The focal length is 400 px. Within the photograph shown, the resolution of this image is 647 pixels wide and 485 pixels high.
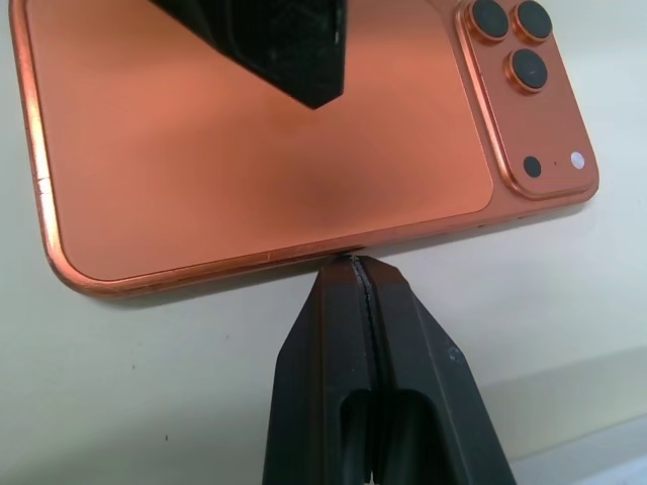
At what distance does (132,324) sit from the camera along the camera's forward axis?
0.086 meters

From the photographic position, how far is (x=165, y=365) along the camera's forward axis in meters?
0.089

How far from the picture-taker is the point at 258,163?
0.292ft

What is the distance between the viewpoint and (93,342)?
8.5cm

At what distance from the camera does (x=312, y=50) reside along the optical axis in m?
0.060

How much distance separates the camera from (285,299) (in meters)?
0.096

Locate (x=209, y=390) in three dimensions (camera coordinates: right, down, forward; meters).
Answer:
(-0.025, 0.035, 0.093)

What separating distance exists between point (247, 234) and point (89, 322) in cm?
3.9

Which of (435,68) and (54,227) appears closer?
(54,227)

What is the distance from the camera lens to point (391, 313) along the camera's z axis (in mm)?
69

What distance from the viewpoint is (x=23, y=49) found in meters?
0.083

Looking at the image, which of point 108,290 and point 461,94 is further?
point 461,94

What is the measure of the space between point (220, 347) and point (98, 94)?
61mm

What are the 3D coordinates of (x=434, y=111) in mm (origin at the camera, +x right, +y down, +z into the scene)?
(31, -35, 107)

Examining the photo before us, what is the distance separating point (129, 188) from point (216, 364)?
44 millimetres

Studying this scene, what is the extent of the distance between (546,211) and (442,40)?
0.060 meters

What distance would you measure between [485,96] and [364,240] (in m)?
0.061

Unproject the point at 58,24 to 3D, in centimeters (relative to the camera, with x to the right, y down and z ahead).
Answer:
(-5.5, -4.6, 8.3)

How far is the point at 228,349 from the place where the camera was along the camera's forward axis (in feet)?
0.307

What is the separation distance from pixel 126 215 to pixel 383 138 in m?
0.062
